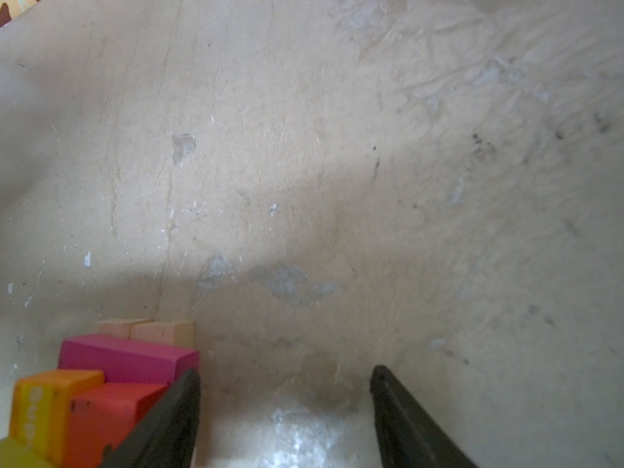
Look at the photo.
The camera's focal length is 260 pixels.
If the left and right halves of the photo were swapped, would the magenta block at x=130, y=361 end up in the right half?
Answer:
yes
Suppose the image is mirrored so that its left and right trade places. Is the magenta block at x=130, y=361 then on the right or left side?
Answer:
right
